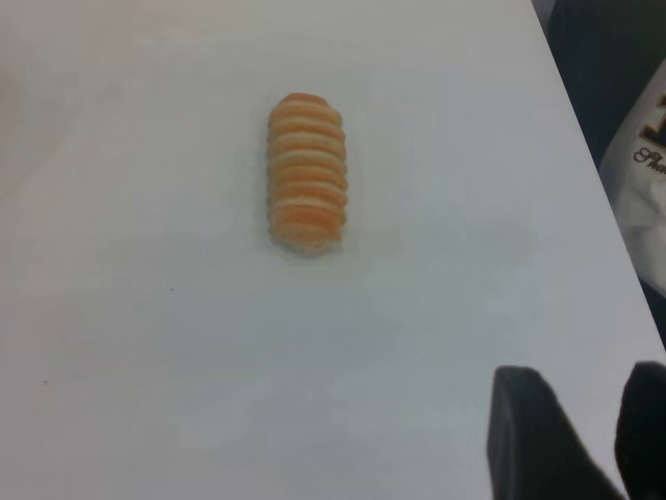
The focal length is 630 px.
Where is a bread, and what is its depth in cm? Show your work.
Pixel: (306, 138)
Edge pixels: (269, 173), (344, 173)
Size in the image = 344 - 269 = 75 px
Real size ≈ 5.9 cm
Distance from the camera = focal length · real size / size in the image = 630 · 5.9 / 75 = 49.6 cm
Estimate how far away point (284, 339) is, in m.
0.450
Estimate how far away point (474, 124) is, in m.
0.566
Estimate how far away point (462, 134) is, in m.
0.559
